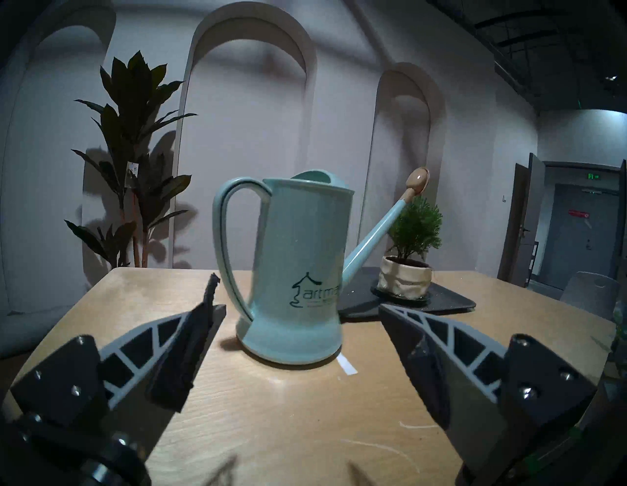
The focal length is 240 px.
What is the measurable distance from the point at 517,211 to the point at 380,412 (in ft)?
13.526

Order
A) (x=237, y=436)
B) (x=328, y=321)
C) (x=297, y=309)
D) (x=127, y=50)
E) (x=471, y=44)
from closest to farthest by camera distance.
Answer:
(x=237, y=436), (x=297, y=309), (x=328, y=321), (x=127, y=50), (x=471, y=44)

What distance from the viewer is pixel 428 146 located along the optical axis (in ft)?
7.067

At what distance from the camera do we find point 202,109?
4.729 ft

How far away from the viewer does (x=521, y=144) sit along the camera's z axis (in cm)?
297.7

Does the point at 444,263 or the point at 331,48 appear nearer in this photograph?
the point at 331,48

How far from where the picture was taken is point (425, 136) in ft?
7.059

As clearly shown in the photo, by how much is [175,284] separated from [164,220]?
39.58 inches

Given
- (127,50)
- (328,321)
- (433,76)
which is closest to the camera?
(328,321)

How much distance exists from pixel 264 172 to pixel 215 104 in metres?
0.544

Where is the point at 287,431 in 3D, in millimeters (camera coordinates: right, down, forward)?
(-18, 158, 179)

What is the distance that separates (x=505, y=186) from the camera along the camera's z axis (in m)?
2.898

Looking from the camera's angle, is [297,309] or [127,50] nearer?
[297,309]

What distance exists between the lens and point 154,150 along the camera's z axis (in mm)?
1215

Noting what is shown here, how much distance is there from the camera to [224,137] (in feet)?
4.999

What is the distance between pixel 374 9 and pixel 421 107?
3.133ft

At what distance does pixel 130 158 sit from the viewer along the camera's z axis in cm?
102.9

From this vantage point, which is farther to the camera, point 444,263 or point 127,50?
point 444,263

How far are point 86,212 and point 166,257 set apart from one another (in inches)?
20.04

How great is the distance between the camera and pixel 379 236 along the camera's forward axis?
38.6 centimetres

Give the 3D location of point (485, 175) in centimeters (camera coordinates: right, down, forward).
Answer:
(188.1, -70.3, 231.4)

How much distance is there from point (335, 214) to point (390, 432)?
21.2cm

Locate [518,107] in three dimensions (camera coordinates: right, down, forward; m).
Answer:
(3.142, -2.006, 2.856)
